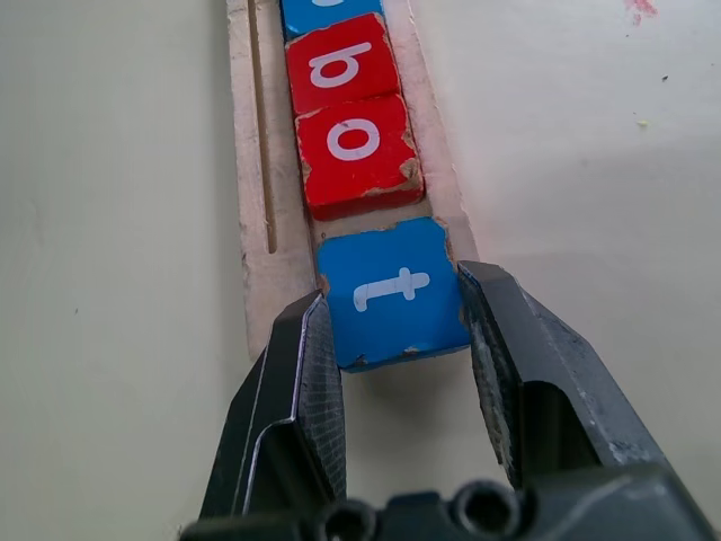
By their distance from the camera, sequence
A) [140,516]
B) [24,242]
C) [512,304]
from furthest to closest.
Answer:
1. [24,242]
2. [140,516]
3. [512,304]

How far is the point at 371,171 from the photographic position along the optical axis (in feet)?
0.380

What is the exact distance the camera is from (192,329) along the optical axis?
0.374 ft

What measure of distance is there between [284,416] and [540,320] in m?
0.042

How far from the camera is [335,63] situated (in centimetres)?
12.7

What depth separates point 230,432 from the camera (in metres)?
0.064

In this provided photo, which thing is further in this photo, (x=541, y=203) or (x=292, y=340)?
(x=541, y=203)

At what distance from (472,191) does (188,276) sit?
0.266 feet

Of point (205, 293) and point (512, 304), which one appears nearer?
point (512, 304)

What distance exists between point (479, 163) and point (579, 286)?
1.70 inches

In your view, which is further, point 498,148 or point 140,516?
point 498,148

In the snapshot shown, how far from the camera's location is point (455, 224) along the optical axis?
4.56 inches

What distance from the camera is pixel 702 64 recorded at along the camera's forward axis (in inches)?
5.42

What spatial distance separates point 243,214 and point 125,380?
5.2 cm

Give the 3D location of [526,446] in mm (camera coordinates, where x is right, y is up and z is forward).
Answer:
(25, -26, 65)

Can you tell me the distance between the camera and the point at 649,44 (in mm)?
142

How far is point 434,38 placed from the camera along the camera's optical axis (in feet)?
0.471

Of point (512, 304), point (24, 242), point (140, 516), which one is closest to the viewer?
point (512, 304)

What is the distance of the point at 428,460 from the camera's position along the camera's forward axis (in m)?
0.098

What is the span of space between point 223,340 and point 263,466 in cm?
5.6

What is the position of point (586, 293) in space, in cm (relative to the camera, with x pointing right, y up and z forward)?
(6.0, -0.6, 11.3)

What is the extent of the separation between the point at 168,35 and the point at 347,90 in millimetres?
78

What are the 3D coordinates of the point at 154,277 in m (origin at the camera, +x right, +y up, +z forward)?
(-0.054, -0.002, 0.120)
